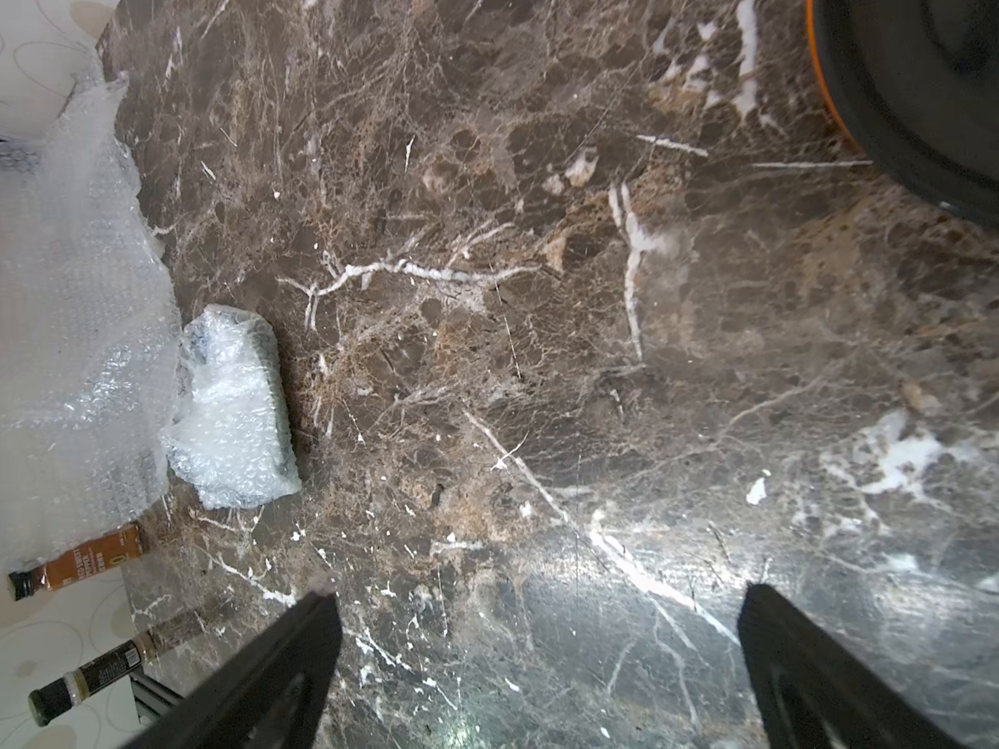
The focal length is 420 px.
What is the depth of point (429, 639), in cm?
27.9
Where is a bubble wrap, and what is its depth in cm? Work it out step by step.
Position in the image: (225, 438)
Edge pixels: (205, 309), (240, 507)
Size in the image = √((240 − 205)² + (507 − 309)²) = 201 px
Physical size ≈ 15.0 cm
Depth = focal length × physical size / size in the image = 420 × 15.0 / 201 = 31.3 cm
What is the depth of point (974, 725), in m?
0.142
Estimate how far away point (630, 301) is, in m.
0.184
